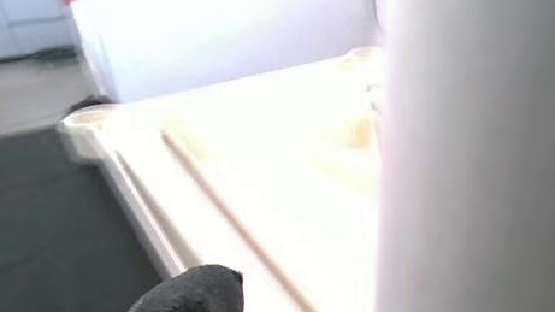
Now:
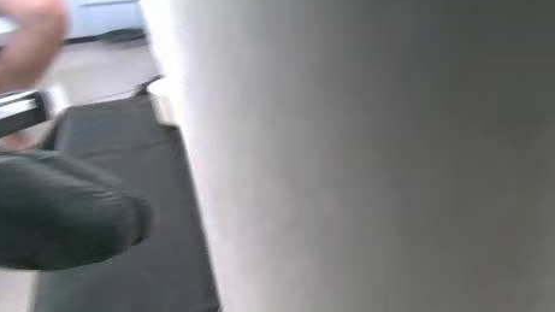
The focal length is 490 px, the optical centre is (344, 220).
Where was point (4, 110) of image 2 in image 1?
out of view
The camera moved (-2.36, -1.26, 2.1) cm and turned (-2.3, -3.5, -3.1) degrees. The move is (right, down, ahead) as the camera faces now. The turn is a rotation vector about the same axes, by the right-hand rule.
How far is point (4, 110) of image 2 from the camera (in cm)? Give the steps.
Same point in image 1: out of view, so can't triangulate
Estimated depth ≈ 16.4 cm
